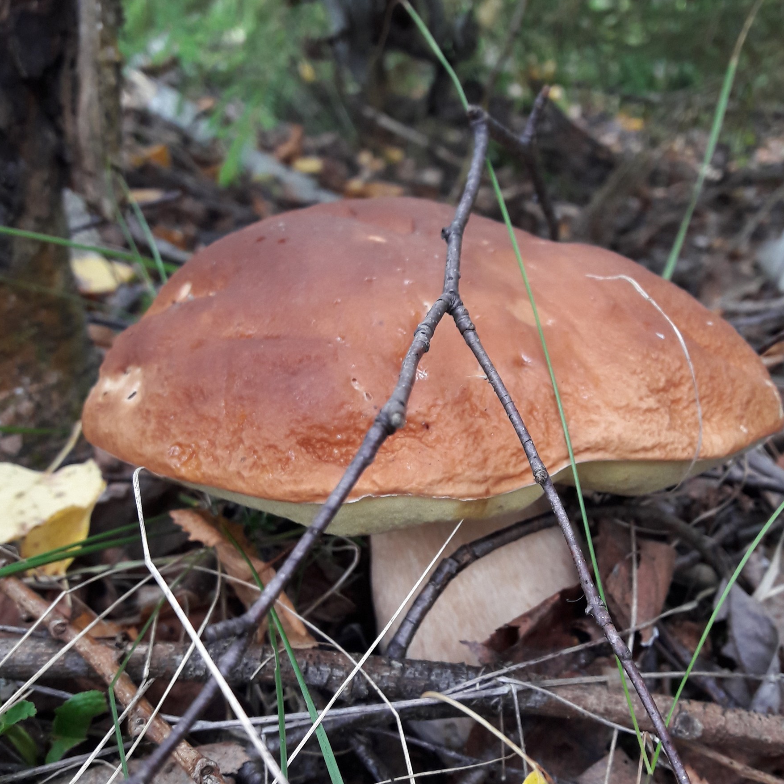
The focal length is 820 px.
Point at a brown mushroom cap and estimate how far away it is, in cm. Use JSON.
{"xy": [343, 344], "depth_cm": 16.6}
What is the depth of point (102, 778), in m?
0.175
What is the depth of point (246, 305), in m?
0.179
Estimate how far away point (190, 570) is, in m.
0.220
